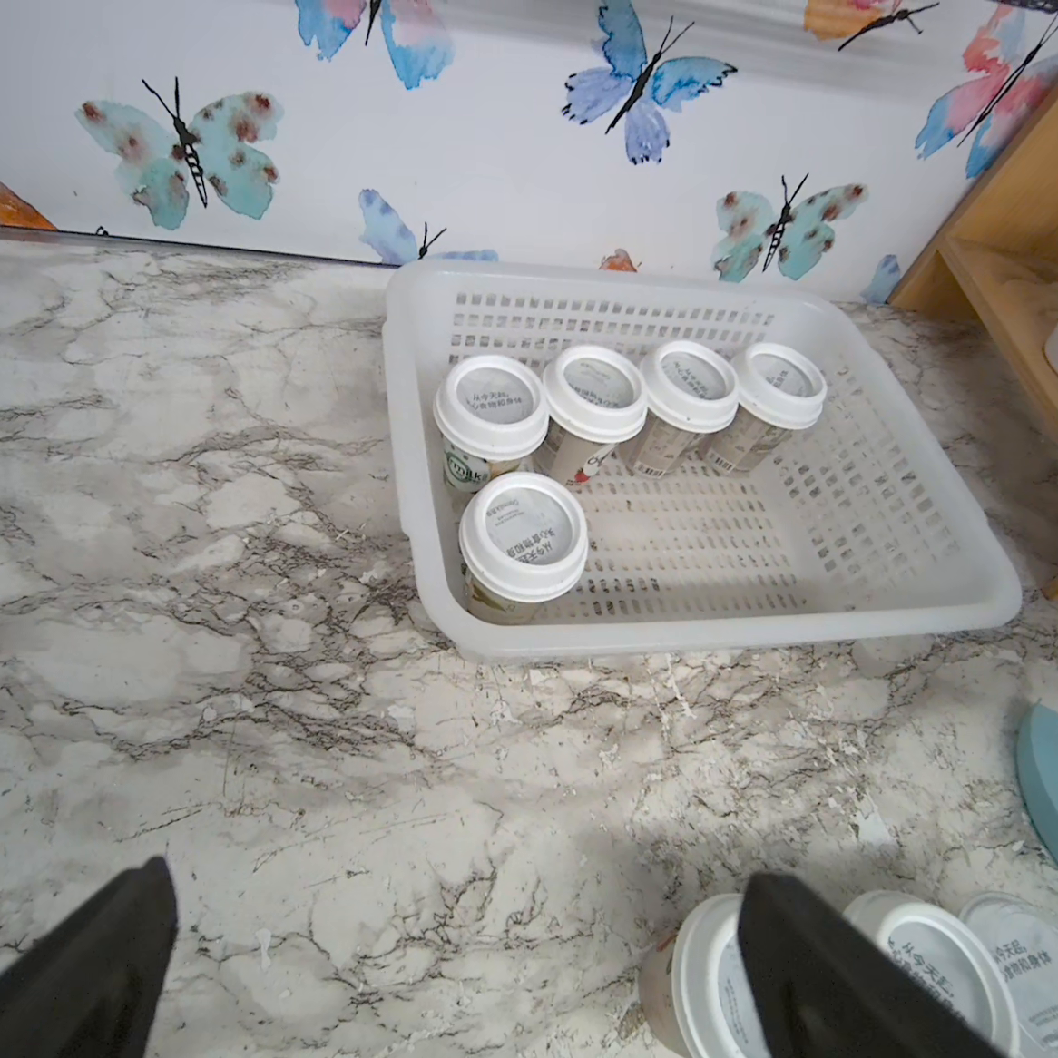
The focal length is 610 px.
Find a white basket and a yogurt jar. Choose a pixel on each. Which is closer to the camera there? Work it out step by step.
White basket: pixel (830, 546), depth ≈ 42.0 cm
Yogurt jar: pixel (522, 527), depth ≈ 32.5 cm
Comparison: 32.5 < 42.0
Closer to the camera: yogurt jar
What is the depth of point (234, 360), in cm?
46.7
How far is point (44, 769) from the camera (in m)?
0.30
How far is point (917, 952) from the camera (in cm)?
25.9
